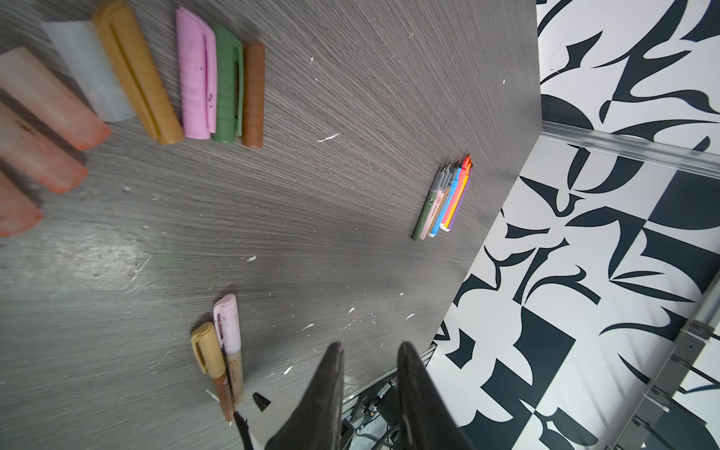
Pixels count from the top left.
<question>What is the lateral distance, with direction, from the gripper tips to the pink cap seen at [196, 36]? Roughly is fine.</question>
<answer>9 cm to the left.</answer>
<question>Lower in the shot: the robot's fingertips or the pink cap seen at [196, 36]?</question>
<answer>The robot's fingertips.</answer>
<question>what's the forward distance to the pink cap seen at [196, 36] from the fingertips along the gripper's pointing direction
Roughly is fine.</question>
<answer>9 cm.</answer>
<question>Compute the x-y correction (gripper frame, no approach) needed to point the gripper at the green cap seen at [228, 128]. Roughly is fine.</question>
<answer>8 cm to the left; 6 cm up.</answer>
